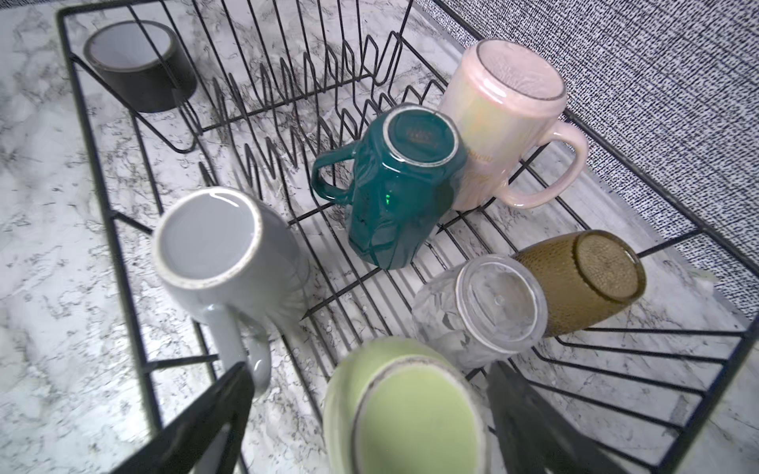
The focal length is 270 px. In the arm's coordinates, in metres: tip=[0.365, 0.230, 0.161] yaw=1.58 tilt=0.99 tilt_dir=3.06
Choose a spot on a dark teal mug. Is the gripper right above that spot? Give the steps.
Dark teal mug: at (409, 155)
Going straight down, the gripper lands at: (347, 387)
Gap right in the picture ≈ 0.022 m
Gap up in the picture ≈ 0.107 m
Picture right, in the arm's axes = (cos(yaw), sin(yaw)) = (cos(1.58), sin(1.58)) = (-0.009, 1.000)
Picture up, in the arm's axes = (-sin(yaw), cos(yaw)) = (-1.000, -0.009)
Move = gap right × picture right + gap up × picture up = 0.022 × (-0.009, 1.000) + 0.107 × (-1.000, -0.009) = (-0.107, 0.021) m
Goal = tip + move = (0.365, 0.230) + (-0.107, 0.021) = (0.258, 0.251) m
Length of the move = √((-0.107)² + 0.021²) = 0.109 m
Lined up (within 0.02 m)? 0.109 ≥ 0.02, so no
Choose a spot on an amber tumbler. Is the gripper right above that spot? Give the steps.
Amber tumbler: at (586, 269)
Going straight down, the gripper lands at: (347, 387)
Gap right in the picture ≈ 0.147 m
Gap up in the picture ≈ 0.063 m
Picture right, in the arm's axes = (cos(yaw), sin(yaw)) = (cos(1.58), sin(1.58)) = (-0.009, 1.000)
Picture up, in the arm's axes = (-sin(yaw), cos(yaw)) = (-1.000, -0.009)
Move = gap right × picture right + gap up × picture up = 0.147 × (-0.009, 1.000) + 0.063 × (-1.000, -0.009) = (-0.064, 0.146) m
Goal = tip + move = (0.365, 0.230) + (-0.064, 0.146) = (0.301, 0.376) m
Length of the move = √((-0.064)² + 0.146²) = 0.159 m
Lined up (within 0.02 m)? 0.159 ≥ 0.02, so no
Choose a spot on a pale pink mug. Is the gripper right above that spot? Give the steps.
Pale pink mug: at (504, 97)
Going straight down, the gripper lands at: (347, 387)
Gap right in the picture ≈ 0.093 m
Gap up in the picture ≈ 0.164 m
Picture right, in the arm's axes = (cos(yaw), sin(yaw)) = (cos(1.58), sin(1.58)) = (-0.009, 1.000)
Picture up, in the arm's axes = (-sin(yaw), cos(yaw)) = (-1.000, -0.009)
Move = gap right × picture right + gap up × picture up = 0.093 × (-0.009, 1.000) + 0.164 × (-1.000, -0.009) = (-0.165, 0.092) m
Goal = tip + move = (0.365, 0.230) + (-0.165, 0.092) = (0.200, 0.322) m
Length of the move = √((-0.165)² + 0.092²) = 0.189 m
Lined up (within 0.02 m)? 0.189 ≥ 0.02, so no
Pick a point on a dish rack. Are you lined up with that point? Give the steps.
Dish rack: at (272, 129)
Going straight down, the gripper lands at: (347, 387)
Gap right in the picture ≈ -0.109 m
Gap up in the picture ≈ 0.269 m
Picture right, in the arm's axes = (cos(yaw), sin(yaw)) = (cos(1.58), sin(1.58)) = (-0.009, 1.000)
Picture up, in the arm's axes = (-sin(yaw), cos(yaw)) = (-1.000, -0.009)
Move = gap right × picture right + gap up × picture up = -0.109 × (-0.009, 1.000) + 0.269 × (-1.000, -0.009) = (-0.268, -0.111) m
Goal = tip + move = (0.365, 0.230) + (-0.268, -0.111) = (0.097, 0.119) m
Length of the move = √((-0.268)² + (-0.111)²) = 0.290 m
Lined up (within 0.02 m)? 0.290 ≥ 0.02, so no
